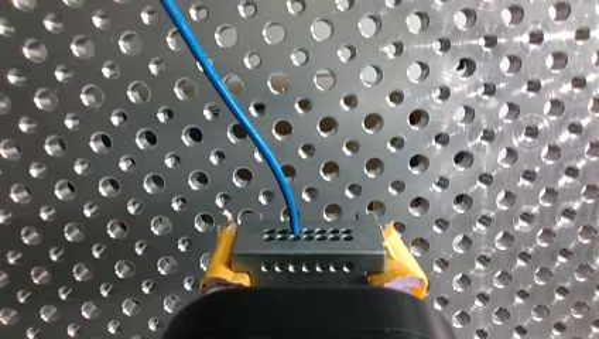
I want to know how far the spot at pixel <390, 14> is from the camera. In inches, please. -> 7.0 inches
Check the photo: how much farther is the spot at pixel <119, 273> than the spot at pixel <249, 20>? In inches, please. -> 1.1 inches
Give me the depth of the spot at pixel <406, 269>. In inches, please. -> 4.6 inches
